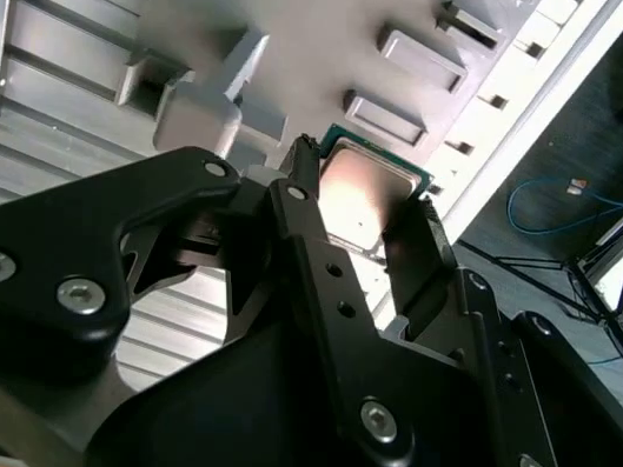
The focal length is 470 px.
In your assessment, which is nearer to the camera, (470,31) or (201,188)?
(201,188)

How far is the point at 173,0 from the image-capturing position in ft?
0.937

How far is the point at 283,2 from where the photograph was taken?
0.931ft

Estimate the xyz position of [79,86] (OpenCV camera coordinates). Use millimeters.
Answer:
(-162, -103, 326)

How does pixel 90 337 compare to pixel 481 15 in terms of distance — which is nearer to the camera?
pixel 90 337

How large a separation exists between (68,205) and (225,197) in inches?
1.32

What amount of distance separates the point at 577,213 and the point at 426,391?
1.476m

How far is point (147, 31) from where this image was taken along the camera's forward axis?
29.7 centimetres

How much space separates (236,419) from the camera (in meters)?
0.063

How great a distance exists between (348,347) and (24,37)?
1.114ft

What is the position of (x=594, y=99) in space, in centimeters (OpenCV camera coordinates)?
(71.8, -34.1, 114.5)

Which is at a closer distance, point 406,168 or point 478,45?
point 406,168

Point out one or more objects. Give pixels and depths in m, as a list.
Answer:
- cpu [365,195]: 0.149 m

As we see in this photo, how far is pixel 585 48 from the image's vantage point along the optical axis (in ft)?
0.971

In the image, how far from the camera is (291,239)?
9.4 centimetres

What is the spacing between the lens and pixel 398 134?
319 mm

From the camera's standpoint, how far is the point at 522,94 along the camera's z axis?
0.316 meters

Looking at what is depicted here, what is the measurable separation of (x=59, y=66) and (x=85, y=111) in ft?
0.108
